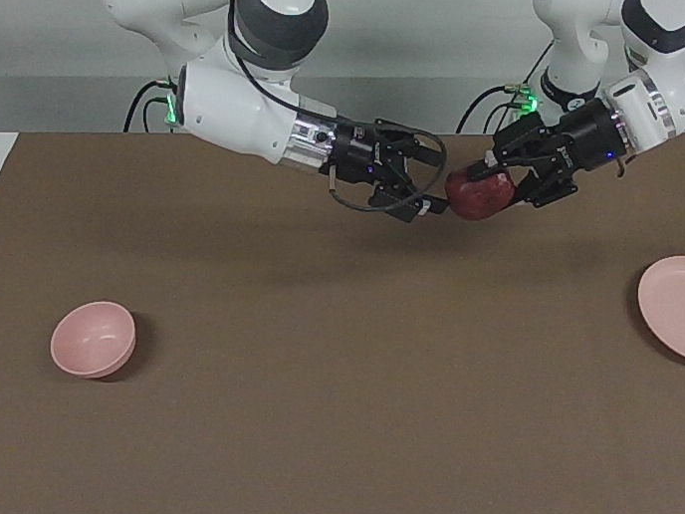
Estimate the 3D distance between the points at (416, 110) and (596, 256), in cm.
111.1
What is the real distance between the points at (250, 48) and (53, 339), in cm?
55.0
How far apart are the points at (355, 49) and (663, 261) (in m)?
1.15
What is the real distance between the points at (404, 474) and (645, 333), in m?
0.45
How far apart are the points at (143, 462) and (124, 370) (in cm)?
14.8
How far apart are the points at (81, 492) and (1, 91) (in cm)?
159.1
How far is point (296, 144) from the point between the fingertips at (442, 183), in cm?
20.9
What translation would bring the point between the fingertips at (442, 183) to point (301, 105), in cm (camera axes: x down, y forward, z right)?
-8.0, -10.1, -17.4
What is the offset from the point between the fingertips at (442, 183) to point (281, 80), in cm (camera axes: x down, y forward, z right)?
-11.5, -7.8, -20.0
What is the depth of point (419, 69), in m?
1.91
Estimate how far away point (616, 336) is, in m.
0.97
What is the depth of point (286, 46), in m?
0.64
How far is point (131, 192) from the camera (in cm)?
114.3
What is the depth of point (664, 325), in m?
0.98
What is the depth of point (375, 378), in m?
0.93
